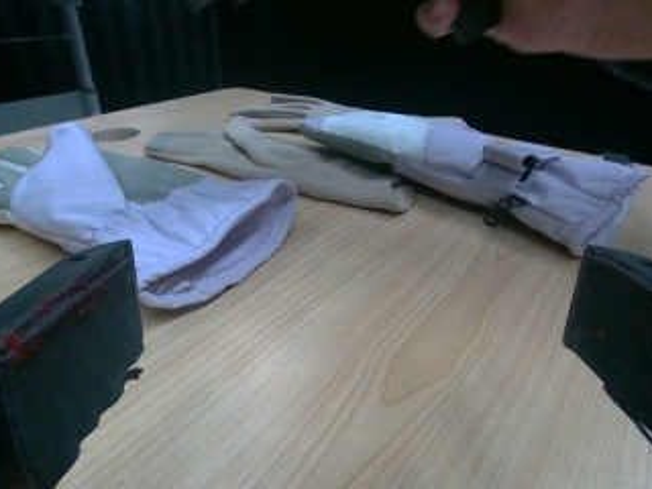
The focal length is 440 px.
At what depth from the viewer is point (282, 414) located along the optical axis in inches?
6.24

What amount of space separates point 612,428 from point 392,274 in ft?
0.378

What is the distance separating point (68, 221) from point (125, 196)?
40 millimetres

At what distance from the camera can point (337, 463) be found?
143 millimetres

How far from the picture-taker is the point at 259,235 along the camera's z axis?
24.5 cm

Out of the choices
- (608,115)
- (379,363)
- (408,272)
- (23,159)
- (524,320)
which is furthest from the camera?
(608,115)

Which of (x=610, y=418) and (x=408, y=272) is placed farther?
(x=408, y=272)

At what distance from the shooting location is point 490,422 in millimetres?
158

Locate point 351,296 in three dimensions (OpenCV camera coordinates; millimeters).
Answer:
(12, 26, 220)

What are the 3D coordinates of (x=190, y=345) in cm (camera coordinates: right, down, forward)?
(-5.8, 4.3, 18.7)

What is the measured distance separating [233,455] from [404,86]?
591 millimetres

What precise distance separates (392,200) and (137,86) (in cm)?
107.3

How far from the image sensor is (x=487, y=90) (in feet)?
1.851

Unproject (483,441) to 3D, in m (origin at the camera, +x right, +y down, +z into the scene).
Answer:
(0.054, 0.067, 0.152)

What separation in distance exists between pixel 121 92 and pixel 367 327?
1.172 m

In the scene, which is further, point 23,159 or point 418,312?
point 23,159

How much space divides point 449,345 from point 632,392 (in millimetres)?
120

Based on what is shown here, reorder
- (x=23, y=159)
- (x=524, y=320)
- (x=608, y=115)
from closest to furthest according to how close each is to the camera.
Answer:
(x=524, y=320), (x=23, y=159), (x=608, y=115)

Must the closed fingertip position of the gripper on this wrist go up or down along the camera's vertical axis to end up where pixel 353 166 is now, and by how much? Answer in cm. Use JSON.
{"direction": "up", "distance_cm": 6.8}

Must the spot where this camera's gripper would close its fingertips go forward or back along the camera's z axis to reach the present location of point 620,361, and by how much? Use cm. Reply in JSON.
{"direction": "back", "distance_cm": 3.7}

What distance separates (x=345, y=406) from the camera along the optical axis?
162mm

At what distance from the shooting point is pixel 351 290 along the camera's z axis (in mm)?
225

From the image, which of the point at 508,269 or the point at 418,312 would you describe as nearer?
the point at 418,312

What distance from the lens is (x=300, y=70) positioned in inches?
29.45

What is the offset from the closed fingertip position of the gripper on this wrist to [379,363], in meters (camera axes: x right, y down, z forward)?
(0.016, 0.041, 0.068)

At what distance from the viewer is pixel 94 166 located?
262 mm

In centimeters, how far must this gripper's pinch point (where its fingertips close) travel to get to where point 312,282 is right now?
11.8
